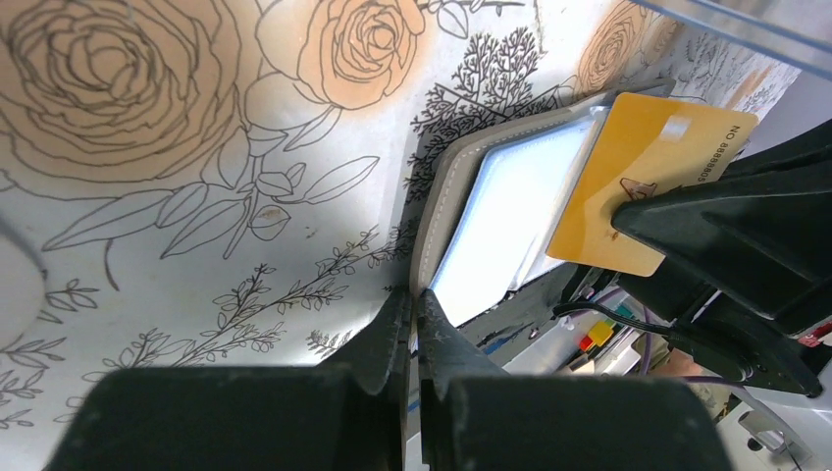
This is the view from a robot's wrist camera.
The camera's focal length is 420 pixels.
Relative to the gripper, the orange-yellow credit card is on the right.
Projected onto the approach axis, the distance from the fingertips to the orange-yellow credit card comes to 5.5 cm.
